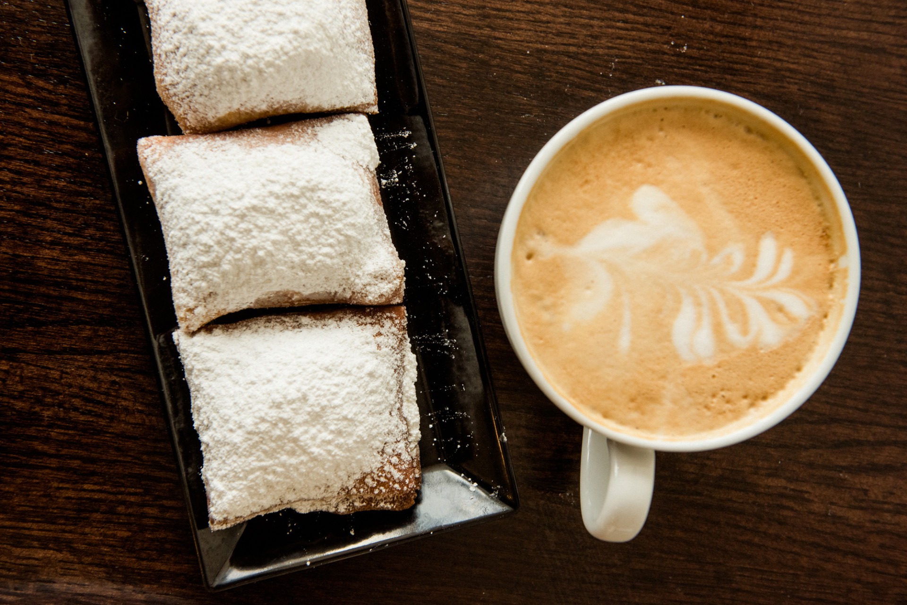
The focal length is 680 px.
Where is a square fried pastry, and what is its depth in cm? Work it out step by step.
Position in the image: (272, 217)
Edge pixels: (158, 208), (386, 227)
Apparent span = √((386 - 158)² + (227 - 208)²) = 229 px
Actual span ≈ 6.7 cm
Depth = focal length × actual span / apparent span = 680 × 6.7 / 229 = 19.9 cm
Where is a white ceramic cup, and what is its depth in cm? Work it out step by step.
Position in the image: (607, 445)
Edge pixels: (607, 540), (712, 90)
Apparent span = √((712 - 607)² + (540 - 90)²) = 462 px
Actual span ≈ 13.3 cm
Depth = focal length × actual span / apparent span = 680 × 13.3 / 462 = 19.6 cm
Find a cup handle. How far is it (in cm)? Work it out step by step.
Position in the image: (614, 487)
Edge pixels: (607, 437), (620, 541)
Apparent span = √((620 - 607)² + (541 - 437)²) = 105 px
Actual span ≈ 3.0 cm
Depth = focal length × actual span / apparent span = 680 × 3.0 / 105 = 19.4 cm
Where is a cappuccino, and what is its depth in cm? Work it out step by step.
Position in the image: (680, 268)
Edge pixels: (595, 418), (761, 124)
Apparent span = √((761 - 595)² + (418 - 124)²) = 338 px
Actual span ≈ 9.9 cm
Depth = focal length × actual span / apparent span = 680 × 9.9 / 338 = 19.9 cm
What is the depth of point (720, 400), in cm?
20.2
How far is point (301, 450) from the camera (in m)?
0.200
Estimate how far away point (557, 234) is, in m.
0.194
